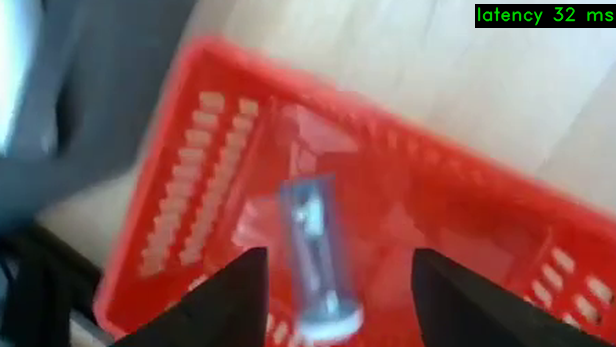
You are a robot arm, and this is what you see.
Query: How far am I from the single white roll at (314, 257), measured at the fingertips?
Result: Approx. 10 cm.
